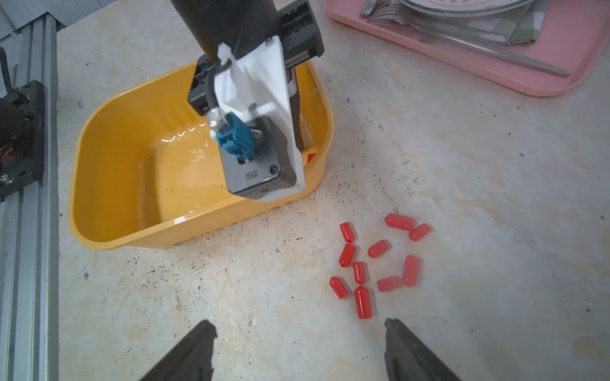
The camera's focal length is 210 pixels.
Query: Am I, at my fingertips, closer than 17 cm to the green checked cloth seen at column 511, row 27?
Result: no
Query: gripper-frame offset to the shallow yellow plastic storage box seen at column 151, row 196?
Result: left by 18.2 cm, then down by 2.3 cm, then forward by 16.8 cm
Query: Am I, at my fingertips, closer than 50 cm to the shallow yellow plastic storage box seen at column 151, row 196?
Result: yes
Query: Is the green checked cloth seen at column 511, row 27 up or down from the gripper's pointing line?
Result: up
